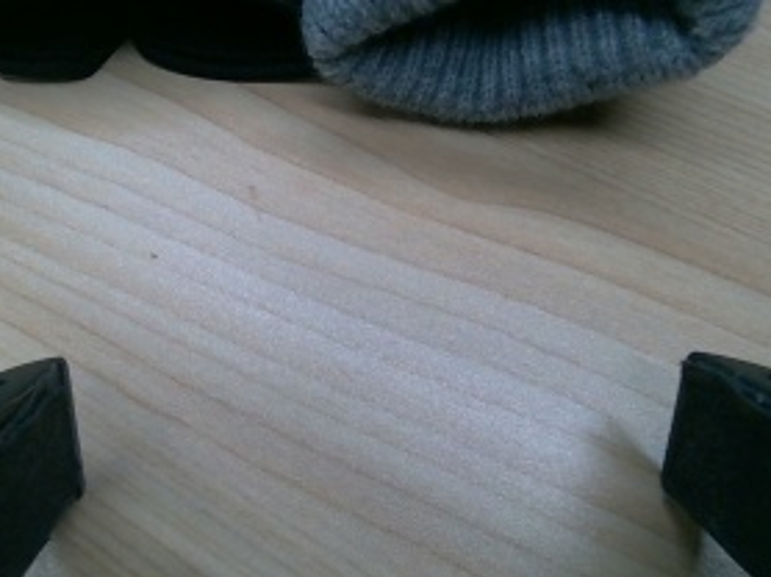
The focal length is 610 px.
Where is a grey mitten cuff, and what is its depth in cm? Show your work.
Position in the image: (461, 62)
Opposite edges: (314, 61), (714, 61)
Apparent span = 714 - 314 = 400 px
True span: about 7.2 cm
Depth = focal length * true span / apparent span = 610 * 7.2 / 400 = 11.0 cm
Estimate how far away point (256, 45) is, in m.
0.137
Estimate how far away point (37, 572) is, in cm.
9.1
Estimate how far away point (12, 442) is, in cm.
6.7
